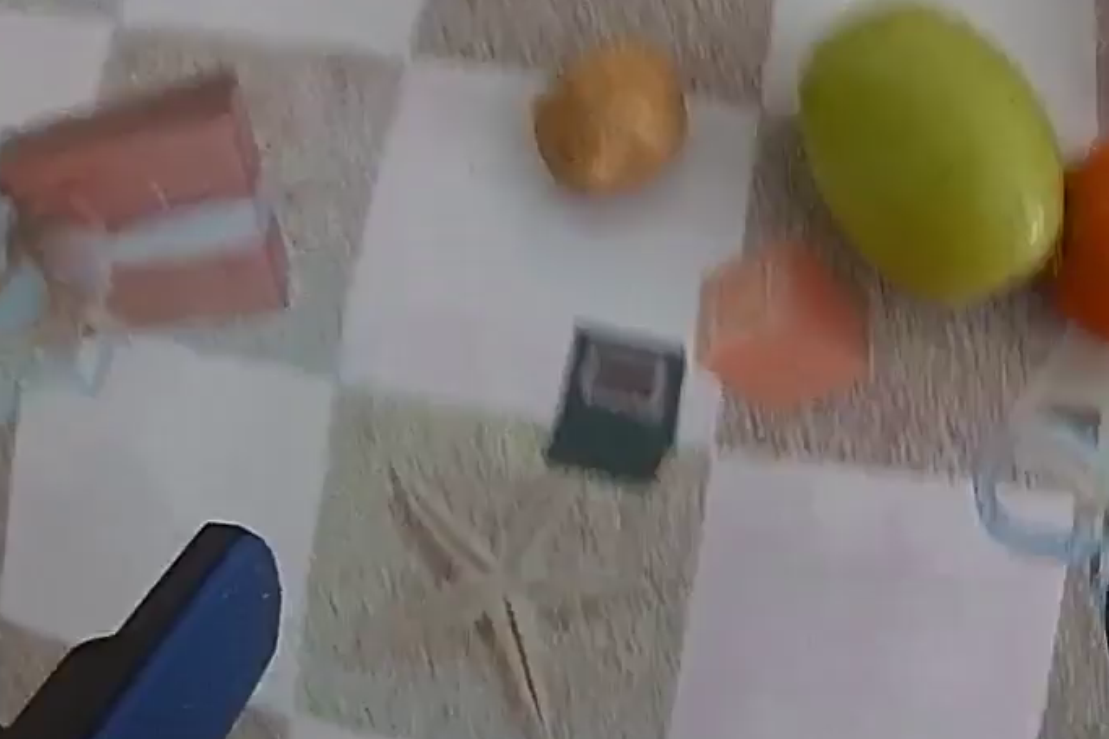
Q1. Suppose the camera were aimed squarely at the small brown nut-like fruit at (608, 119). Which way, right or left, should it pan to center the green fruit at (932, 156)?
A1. Right.

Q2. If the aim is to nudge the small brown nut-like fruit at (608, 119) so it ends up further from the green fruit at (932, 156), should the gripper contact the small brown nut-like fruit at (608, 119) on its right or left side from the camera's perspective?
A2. Right.

